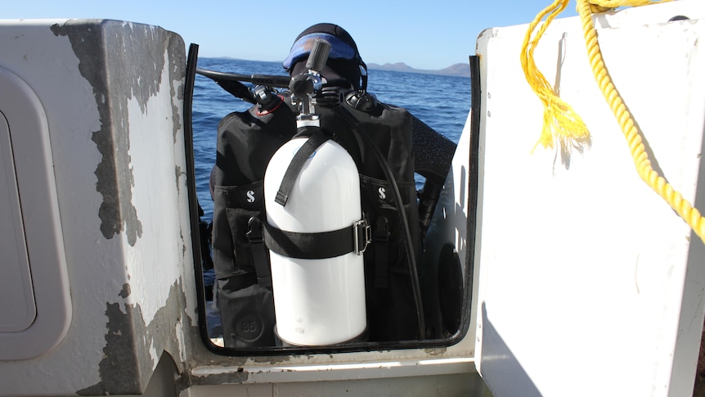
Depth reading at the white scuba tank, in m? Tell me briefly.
Its depth is about 1.5 meters.
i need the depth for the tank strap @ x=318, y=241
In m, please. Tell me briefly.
I'd estimate 1.5 meters.
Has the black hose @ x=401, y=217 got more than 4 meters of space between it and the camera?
Nope.
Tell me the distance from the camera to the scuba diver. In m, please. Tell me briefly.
The camera is 1.7 meters from the scuba diver.
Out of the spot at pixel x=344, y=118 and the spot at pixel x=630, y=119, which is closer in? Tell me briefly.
Closer: the spot at pixel x=630, y=119
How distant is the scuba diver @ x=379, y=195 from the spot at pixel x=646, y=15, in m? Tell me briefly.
That's roughly 0.8 meters.
